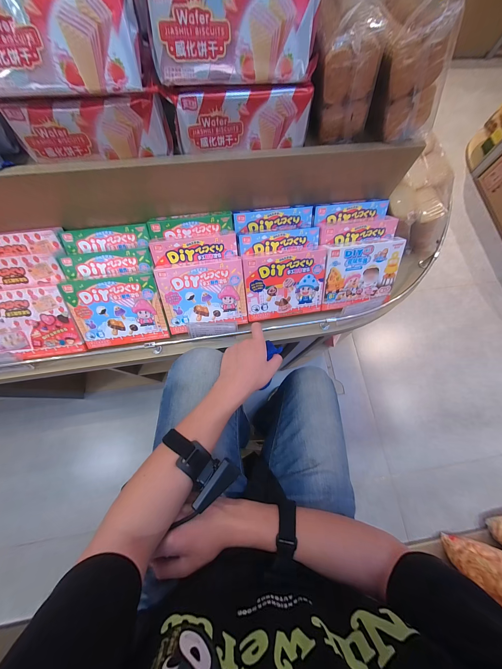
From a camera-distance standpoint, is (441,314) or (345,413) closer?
(345,413)

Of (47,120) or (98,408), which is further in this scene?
(98,408)

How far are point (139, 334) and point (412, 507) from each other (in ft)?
3.953

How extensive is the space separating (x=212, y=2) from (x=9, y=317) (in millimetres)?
521

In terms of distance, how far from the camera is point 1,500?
105.0 centimetres

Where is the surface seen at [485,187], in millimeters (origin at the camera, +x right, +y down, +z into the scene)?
(1410, -883, 1407)

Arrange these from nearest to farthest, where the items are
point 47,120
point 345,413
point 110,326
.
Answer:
point 47,120 < point 110,326 < point 345,413

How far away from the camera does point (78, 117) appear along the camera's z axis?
293mm

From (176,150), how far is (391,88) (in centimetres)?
31.1

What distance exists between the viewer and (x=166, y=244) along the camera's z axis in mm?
407

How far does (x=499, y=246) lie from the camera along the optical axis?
1318 mm

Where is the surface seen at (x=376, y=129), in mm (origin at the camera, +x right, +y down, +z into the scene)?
(213, -348, 397)

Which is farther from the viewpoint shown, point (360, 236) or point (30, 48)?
point (360, 236)

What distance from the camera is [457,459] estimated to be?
3.241 ft

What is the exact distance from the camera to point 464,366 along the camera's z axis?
1118 mm

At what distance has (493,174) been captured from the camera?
53.40 inches

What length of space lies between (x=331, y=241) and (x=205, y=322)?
0.944 feet

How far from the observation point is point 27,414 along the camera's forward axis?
1.073 meters

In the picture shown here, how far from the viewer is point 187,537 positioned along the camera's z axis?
303mm

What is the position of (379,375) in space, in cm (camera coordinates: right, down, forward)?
(61.7, 19.6, 112.0)

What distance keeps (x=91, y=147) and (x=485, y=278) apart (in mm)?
1823

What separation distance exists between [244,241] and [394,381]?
3.431ft

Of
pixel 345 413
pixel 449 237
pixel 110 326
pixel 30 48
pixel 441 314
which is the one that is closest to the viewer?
pixel 30 48
